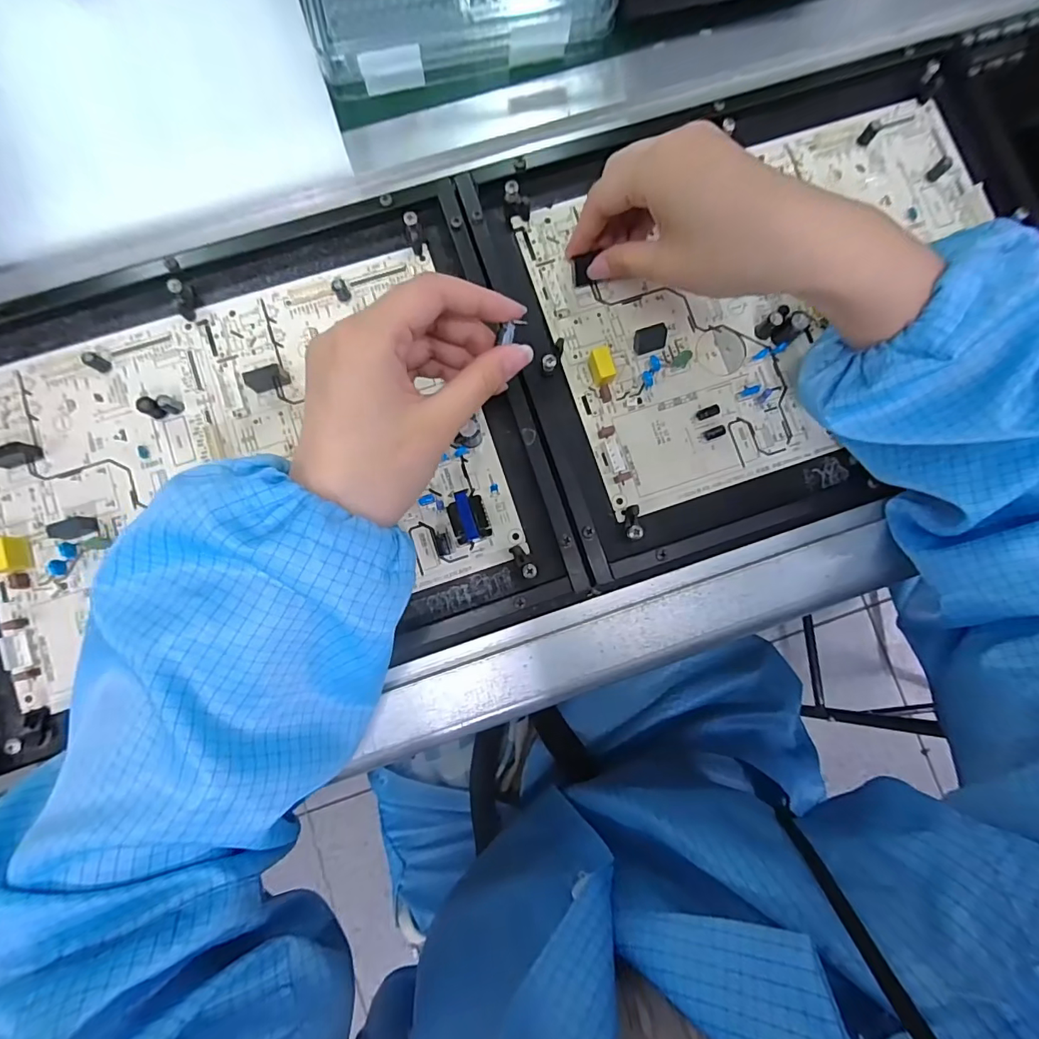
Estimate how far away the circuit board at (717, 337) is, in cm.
30.3
